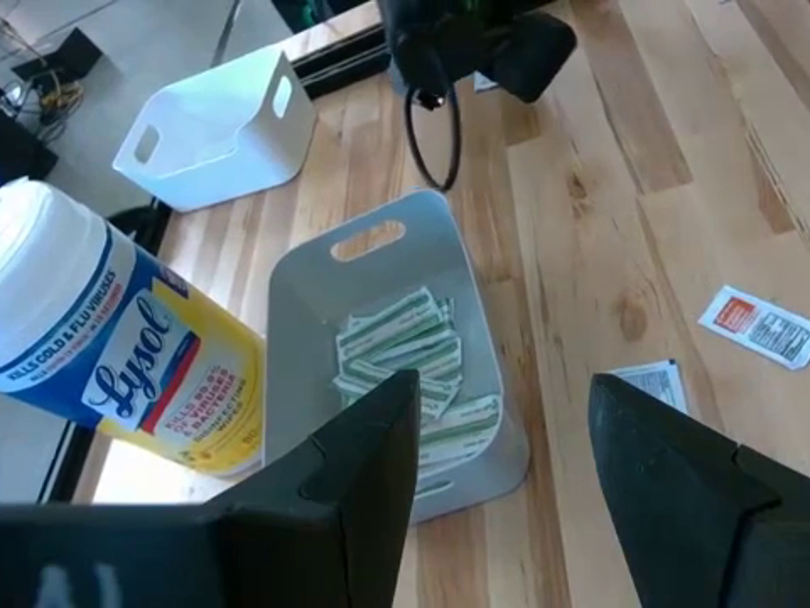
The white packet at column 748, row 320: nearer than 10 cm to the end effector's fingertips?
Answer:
Nope
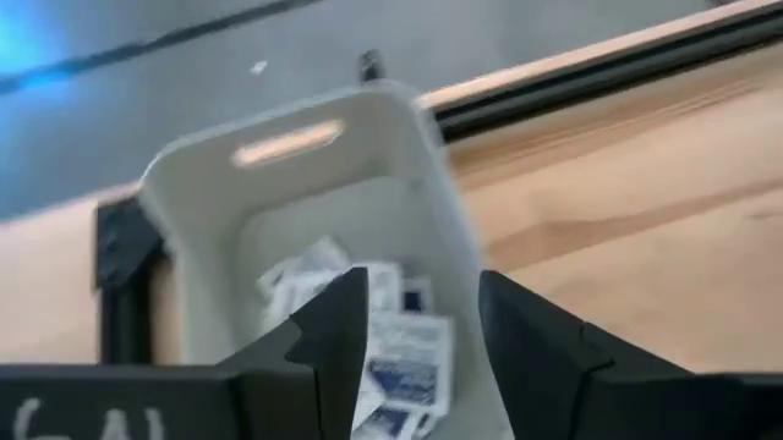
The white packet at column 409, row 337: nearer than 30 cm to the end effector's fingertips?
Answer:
Yep
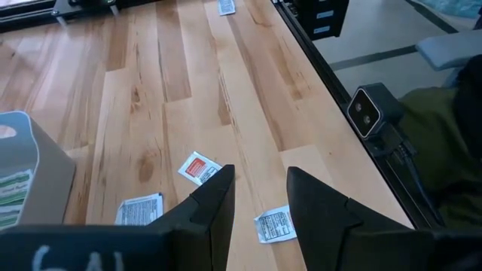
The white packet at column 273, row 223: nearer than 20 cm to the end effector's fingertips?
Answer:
Yep
